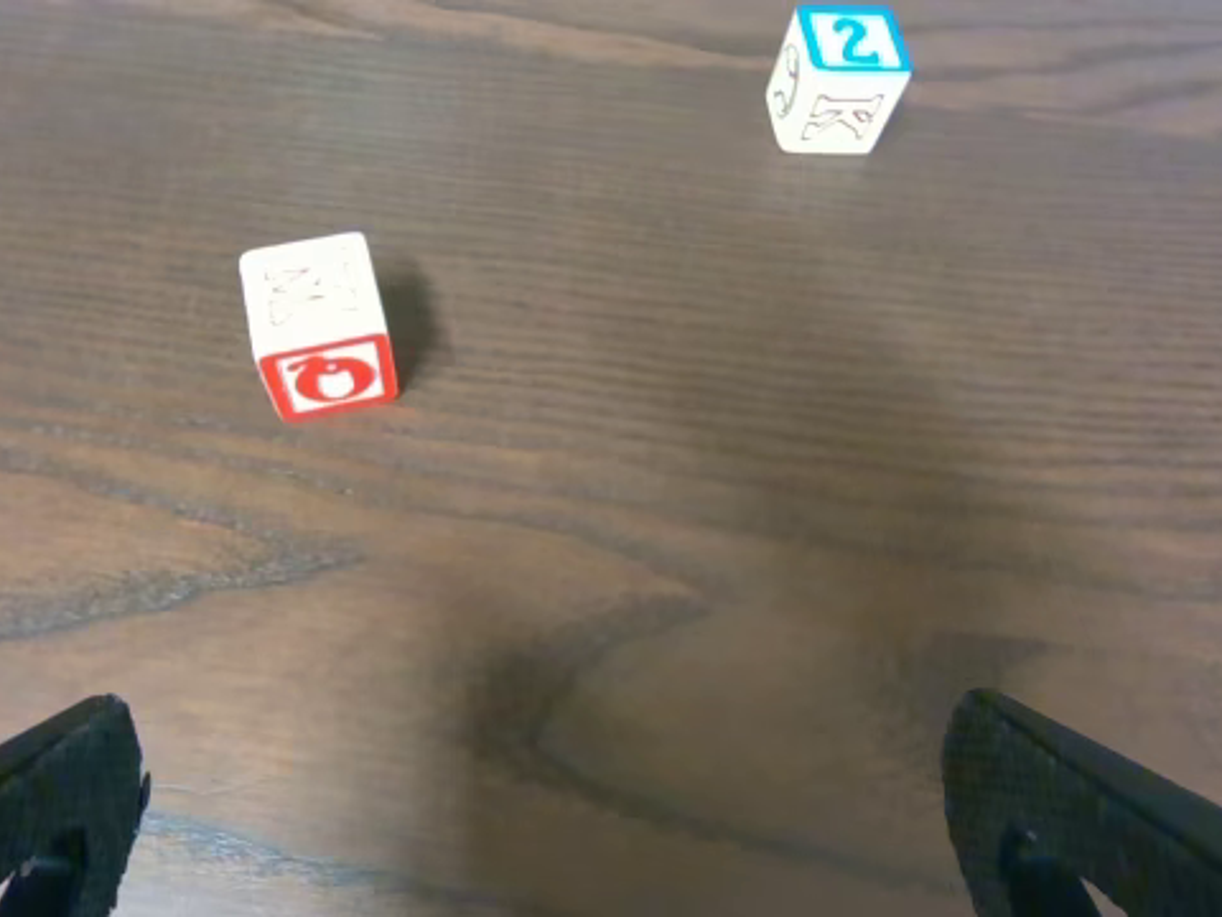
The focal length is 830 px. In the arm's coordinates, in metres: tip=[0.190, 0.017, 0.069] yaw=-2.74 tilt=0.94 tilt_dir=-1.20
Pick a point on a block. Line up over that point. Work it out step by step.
Block: at (838, 77)
Where the gripper would land: (512, 825)
Offset right in the image ≈ 0.089 m
Offset up in the image ≈ 0.191 m
Image right, in the arm's axes = (cos(yaw), sin(yaw)) = (cos(-2.74), sin(-2.74)) = (-0.920, -0.391)
Image up, in the arm's axes = (-sin(yaw), cos(yaw)) = (0.391, -0.920)
Move = offset right × image right + offset up × image up = 0.089 × (-0.920, -0.391) + 0.191 × (0.391, -0.920) = (-0.007, -0.211) m
Target = tip + move = (0.190, 0.017) + (-0.007, -0.211) = (0.183, -0.194) m
Distance to move = √((-0.007)² + (-0.211)²) = 0.211 m
Lined up already (within 0.02 m)? 0.211 ≥ 0.02, so no
